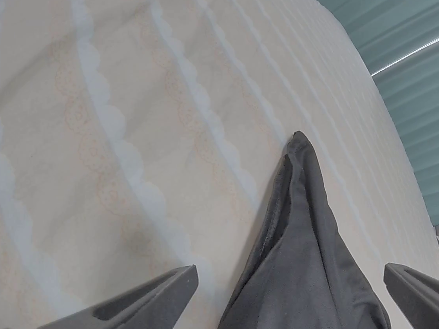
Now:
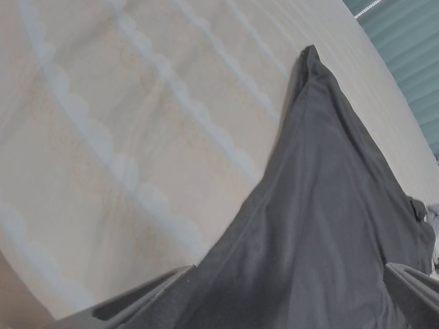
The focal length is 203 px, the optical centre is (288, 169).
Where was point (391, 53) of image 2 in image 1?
[404, 116]
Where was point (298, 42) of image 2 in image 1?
[289, 130]
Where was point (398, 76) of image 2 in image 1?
[408, 141]
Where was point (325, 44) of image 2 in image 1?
[331, 124]
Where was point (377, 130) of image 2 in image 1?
[378, 238]
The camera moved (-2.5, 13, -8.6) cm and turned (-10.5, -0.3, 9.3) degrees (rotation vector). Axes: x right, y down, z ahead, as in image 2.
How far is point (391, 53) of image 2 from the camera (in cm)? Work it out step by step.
In image 1: (404, 116)
Lens distortion: too large to triangulate
Depth ≈ 127.5 cm
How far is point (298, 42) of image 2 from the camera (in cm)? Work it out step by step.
In image 1: (289, 130)
Lens distortion: too large to triangulate
Depth ≈ 32.1 cm
